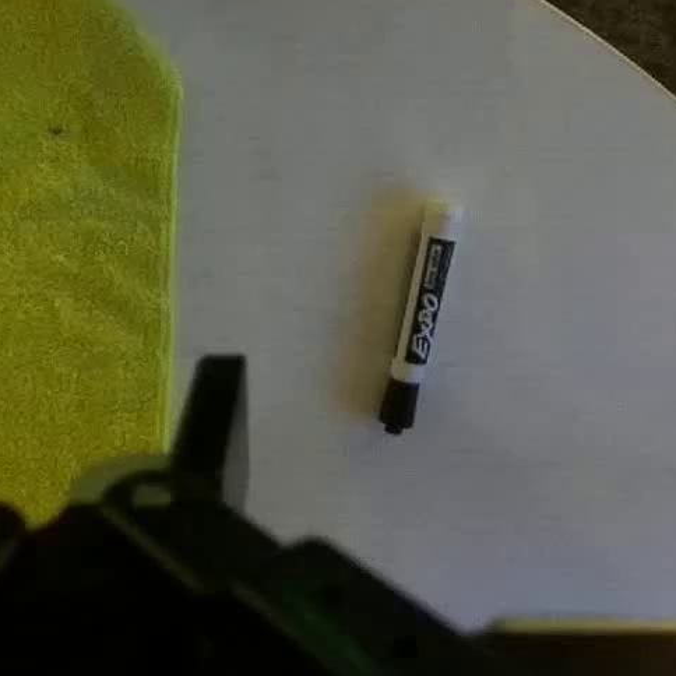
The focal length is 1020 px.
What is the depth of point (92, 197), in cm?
48.7
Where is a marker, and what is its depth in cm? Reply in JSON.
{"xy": [442, 221], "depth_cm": 51.9}
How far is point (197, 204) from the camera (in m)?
0.497
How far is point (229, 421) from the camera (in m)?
0.134
